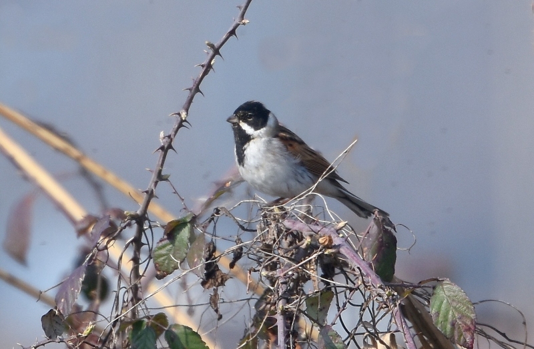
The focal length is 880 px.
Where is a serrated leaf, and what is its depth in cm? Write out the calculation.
Position in the image: (20, 228)
Edge pixels: (14, 259), (27, 194)
Size in pixels = √((27 - 14)² + (259 - 194)²) = 66 px
Real size ≈ 5.8 cm
Depth = focal length × real size / size in pixels = 880 × 5.8 / 66 = 77.3 cm
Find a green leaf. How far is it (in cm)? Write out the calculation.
Position in the image: (381, 247)
Edge pixels: (379, 215), (384, 280)
Size in pixels = √((384 - 379)² + (280 - 215)²) = 65 px
Real size ≈ 4.6 cm
Depth = focal length × real size / size in pixels = 880 × 4.6 / 65 = 62.3 cm
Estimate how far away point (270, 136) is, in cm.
116.9
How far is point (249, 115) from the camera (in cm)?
114.4
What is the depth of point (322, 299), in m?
0.614
